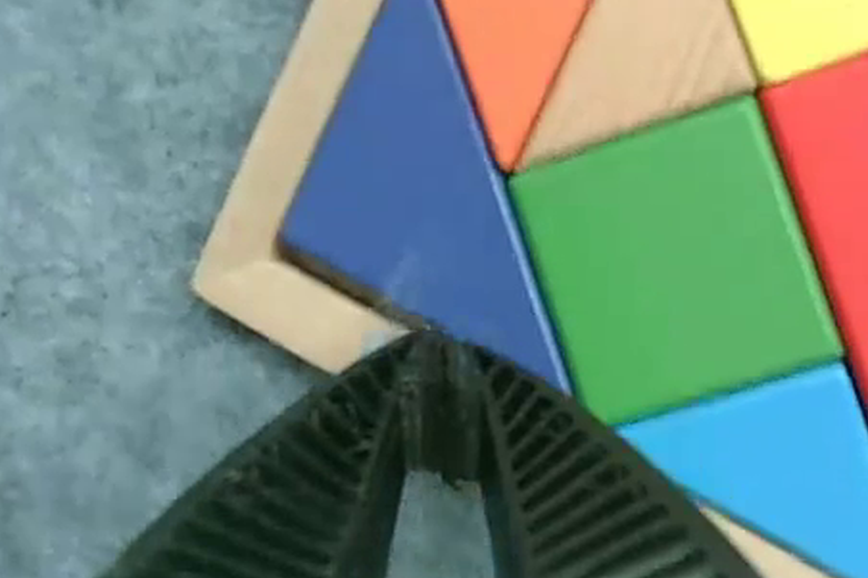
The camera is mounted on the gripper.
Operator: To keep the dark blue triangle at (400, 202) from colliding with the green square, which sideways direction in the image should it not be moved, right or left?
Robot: Right
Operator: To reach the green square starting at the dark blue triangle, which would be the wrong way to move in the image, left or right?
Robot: Left
